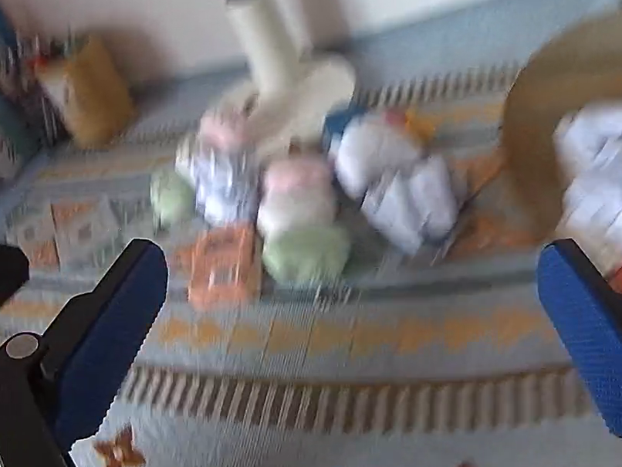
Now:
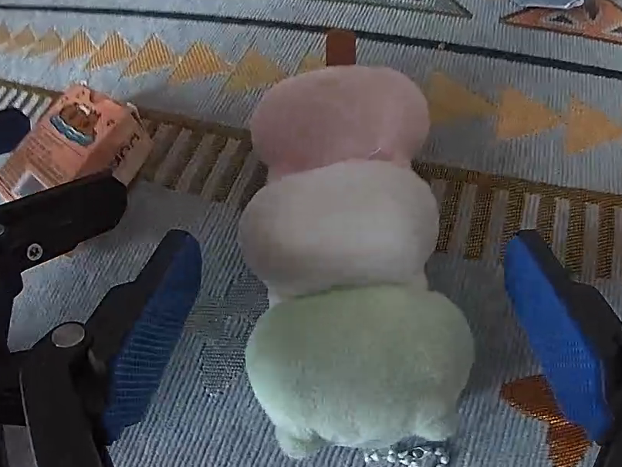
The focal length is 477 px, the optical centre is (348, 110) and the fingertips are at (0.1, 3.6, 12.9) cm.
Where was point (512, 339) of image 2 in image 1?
out of view
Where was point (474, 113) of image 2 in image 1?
[382, 340]
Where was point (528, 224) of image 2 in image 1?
[421, 406]
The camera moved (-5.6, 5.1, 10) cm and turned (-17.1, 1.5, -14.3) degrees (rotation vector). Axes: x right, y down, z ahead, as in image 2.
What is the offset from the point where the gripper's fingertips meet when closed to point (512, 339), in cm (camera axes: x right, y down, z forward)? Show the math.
In image 1: out of view, so can't triangulate
Depth by eye ≈ 11.7 cm
Right of the camera ≈ 4.6 cm
Down from the camera ≈ 6.4 cm
Offset = (right, down, depth) - fingertips = (4.6, 6.4, 11.7) - (0.1, 3.6, 12.9) = (4.5, 2.8, -1.2) cm
Between the fingers? no
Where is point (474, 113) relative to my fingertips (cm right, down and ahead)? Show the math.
In image 1: (382, 340)
Lens distortion: noticeable, but triangulation still works here
With the camera's turn undone = (382, 340) rotated by (17.1, -1.5, 14.3) degrees = (331, 183)
Disparity in x = 331 - 474 = -143 px
Pixels from centre = 331 - 348 = -17 px
Depth = (focal length × move right - pixels from centre × move ahead) / disparity = (477 × (-5.6) - (-17) × 10) / (-143) = (-2671.2 - (-170)) / (-143) = -2501.2 / (-143) = 17.5 cm
Right of the camera ≈ 4.8 cm
Down from the camera ≈ 0.1 cm
Offset = (right, down, depth) - fingertips = (4.8, 0.1, 17.5) - (0.1, 3.6, 12.9) = (4.7, -3.5, 4.6) cm
Between the fingers? no
